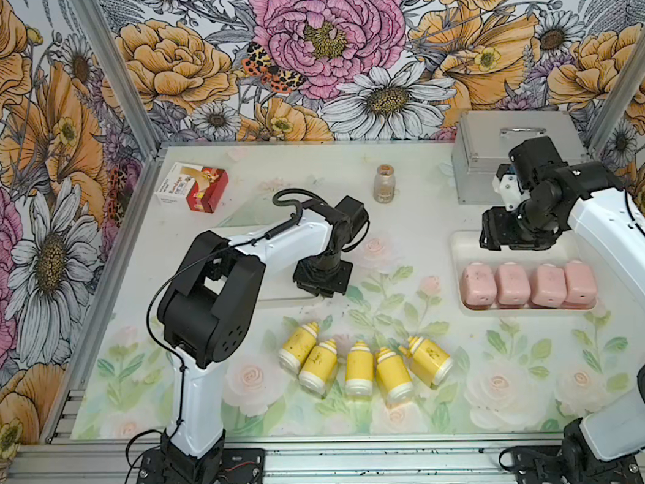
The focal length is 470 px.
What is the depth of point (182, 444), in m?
0.630
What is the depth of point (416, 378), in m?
0.854
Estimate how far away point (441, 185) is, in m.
1.169
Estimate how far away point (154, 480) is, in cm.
74.4
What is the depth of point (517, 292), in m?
0.888
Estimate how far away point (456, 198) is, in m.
1.121
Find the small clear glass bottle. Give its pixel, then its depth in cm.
(384, 177), 105.5 cm
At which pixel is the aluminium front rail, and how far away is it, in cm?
(385, 471), 77.3 cm
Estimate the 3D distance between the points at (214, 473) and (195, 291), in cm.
33.3
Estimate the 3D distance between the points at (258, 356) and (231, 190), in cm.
43.8
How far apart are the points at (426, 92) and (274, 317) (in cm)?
63.8
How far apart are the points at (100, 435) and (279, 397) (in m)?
0.307
